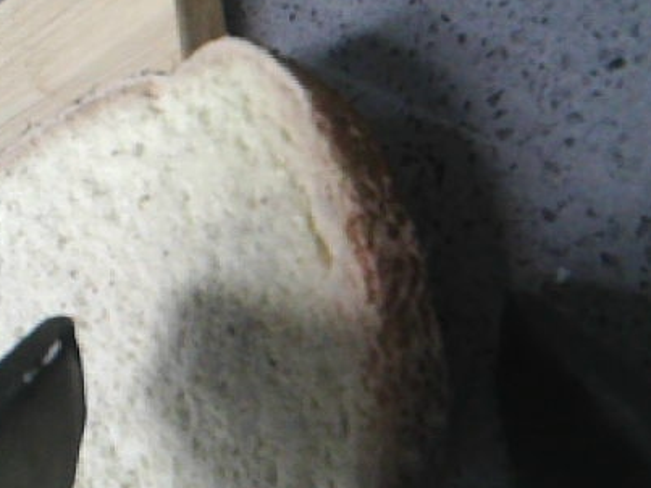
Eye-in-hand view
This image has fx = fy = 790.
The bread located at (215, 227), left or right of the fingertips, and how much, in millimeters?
Around 14 millimeters left.

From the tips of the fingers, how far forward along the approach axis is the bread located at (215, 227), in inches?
0.9 inches from the fingertips.

